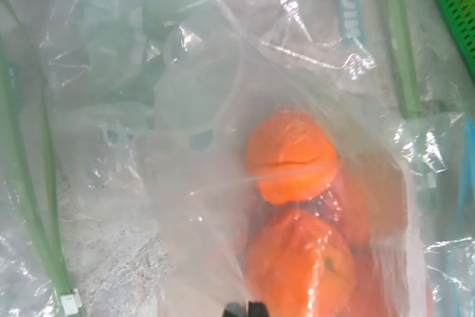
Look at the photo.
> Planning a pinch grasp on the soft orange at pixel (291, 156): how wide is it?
About 0.066 m.
